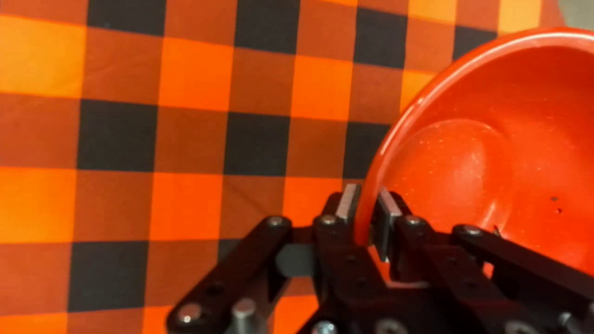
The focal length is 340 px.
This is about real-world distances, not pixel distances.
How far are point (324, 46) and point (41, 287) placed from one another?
0.225 m

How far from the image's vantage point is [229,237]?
0.219 metres

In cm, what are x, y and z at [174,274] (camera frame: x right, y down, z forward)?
(-7.6, 6.7, 21.1)

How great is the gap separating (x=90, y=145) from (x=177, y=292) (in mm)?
102

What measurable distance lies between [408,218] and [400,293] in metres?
0.042

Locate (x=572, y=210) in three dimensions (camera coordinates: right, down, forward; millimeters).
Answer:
(162, 25, 200)

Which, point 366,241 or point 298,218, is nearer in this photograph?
point 366,241

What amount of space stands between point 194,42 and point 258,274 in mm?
160

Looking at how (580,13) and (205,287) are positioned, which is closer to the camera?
(205,287)

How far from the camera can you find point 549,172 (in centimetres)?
20.1

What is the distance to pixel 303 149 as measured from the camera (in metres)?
0.229

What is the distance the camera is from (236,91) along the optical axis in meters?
0.215

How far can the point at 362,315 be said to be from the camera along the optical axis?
2.91 inches

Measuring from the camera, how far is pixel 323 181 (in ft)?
0.772

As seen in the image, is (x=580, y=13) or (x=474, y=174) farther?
(x=580, y=13)

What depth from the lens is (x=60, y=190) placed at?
192 mm

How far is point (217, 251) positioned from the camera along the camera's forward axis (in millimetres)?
218

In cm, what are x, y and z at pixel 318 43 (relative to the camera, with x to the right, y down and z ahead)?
(1.4, -8.4, 23.0)

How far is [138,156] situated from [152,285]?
8.0cm

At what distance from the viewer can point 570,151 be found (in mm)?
194

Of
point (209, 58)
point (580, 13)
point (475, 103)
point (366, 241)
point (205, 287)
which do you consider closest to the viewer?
point (205, 287)

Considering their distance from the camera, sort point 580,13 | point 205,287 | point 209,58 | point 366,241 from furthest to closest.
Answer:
point 580,13 > point 209,58 > point 366,241 > point 205,287

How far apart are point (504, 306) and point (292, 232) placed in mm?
71
